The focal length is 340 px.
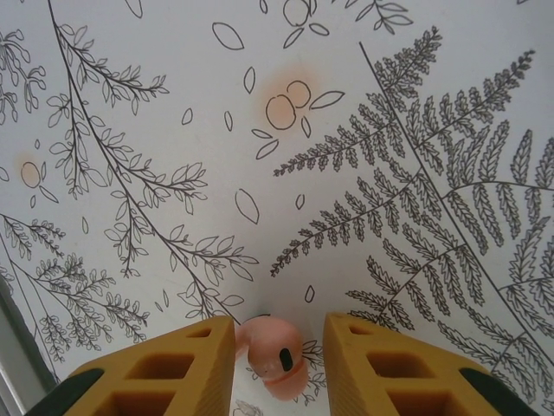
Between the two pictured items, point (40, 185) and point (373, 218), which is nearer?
point (373, 218)

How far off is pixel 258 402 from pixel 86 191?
88mm

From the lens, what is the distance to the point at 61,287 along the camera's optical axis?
0.407 feet

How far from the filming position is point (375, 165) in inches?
3.28

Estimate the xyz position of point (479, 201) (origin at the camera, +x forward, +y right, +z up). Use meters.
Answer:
(0.078, 0.046, 0.001)

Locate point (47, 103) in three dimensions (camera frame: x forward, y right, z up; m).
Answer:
(0.112, -0.076, 0.034)

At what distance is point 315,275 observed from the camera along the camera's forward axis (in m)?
0.093

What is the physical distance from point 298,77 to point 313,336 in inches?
2.76

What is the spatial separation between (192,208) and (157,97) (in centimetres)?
3.4

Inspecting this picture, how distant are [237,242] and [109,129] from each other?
54mm

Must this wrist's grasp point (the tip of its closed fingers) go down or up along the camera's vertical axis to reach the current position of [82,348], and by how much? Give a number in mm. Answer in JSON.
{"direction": "down", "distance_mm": 19}

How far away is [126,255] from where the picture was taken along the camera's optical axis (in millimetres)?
112

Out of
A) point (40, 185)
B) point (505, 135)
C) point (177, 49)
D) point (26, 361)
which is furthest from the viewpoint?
point (26, 361)

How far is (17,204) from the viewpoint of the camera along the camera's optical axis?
0.124 meters

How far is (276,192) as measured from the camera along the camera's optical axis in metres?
0.092

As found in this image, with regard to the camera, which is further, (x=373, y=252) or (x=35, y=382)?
(x=35, y=382)

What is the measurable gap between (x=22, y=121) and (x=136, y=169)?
4.9 cm

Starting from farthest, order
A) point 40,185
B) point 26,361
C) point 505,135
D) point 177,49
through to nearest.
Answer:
point 26,361 → point 40,185 → point 177,49 → point 505,135

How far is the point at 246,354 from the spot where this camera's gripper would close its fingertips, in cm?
1.8

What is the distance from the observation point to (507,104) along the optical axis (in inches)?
2.87

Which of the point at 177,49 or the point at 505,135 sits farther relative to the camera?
the point at 177,49

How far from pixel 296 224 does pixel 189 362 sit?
42 mm

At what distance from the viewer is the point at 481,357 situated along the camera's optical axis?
3.27 inches

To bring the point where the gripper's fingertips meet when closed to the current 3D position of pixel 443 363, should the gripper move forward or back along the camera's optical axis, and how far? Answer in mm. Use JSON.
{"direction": "back", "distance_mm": 28}

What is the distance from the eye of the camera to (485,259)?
7.9cm

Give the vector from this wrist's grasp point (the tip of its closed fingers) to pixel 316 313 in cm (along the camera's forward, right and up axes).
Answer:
(0.1, 1.0, 0.5)

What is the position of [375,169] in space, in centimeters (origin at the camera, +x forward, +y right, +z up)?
(8.3, 2.4, 0.9)
